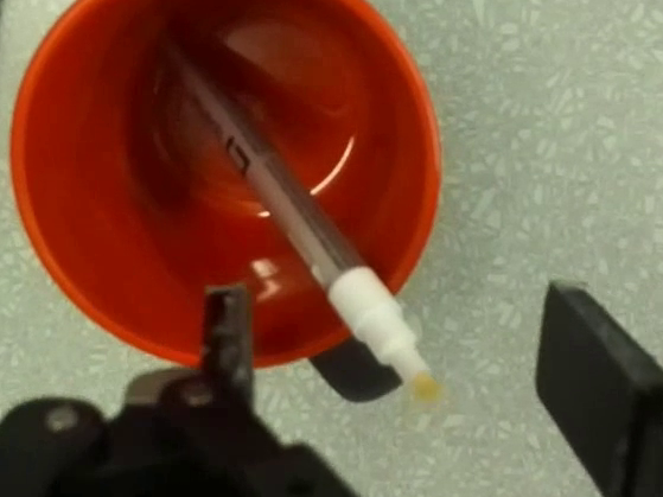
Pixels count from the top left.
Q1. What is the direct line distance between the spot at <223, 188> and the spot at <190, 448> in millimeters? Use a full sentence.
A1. As the crow flies, the spot at <223, 188> to the spot at <190, 448> is 152 millimetres.

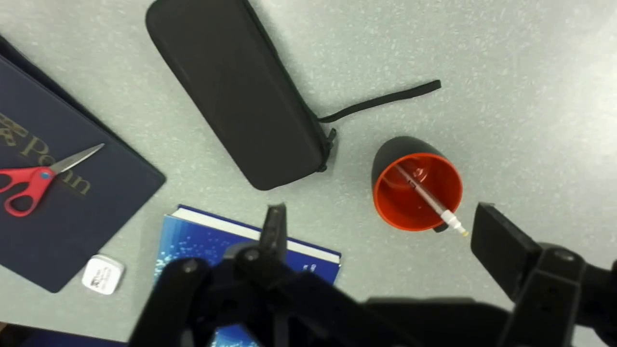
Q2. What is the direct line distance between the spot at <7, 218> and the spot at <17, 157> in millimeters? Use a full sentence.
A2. As the crow flies, the spot at <7, 218> to the spot at <17, 157> is 104 millimetres.

